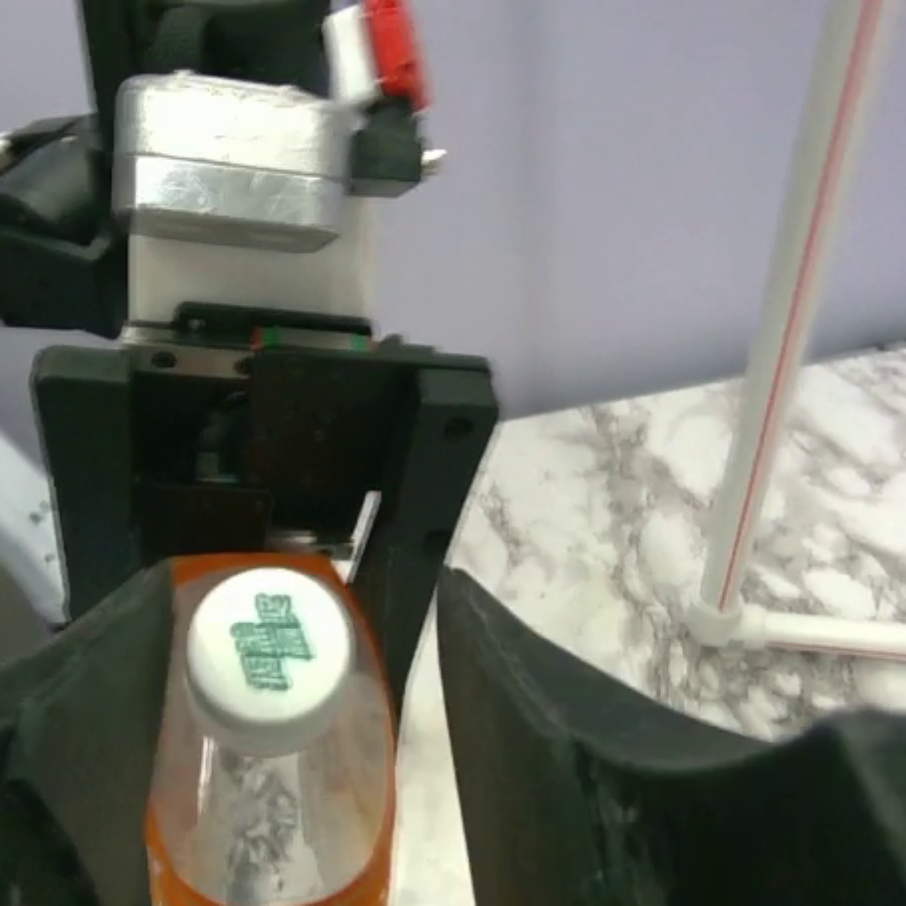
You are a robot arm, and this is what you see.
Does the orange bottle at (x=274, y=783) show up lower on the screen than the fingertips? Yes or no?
Yes.

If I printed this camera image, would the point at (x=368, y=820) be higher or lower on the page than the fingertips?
The point at (x=368, y=820) is lower in the camera image.

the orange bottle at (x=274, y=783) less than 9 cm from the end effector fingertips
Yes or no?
Yes.

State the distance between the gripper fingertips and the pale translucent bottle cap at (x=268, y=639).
Something like 0.5 in.

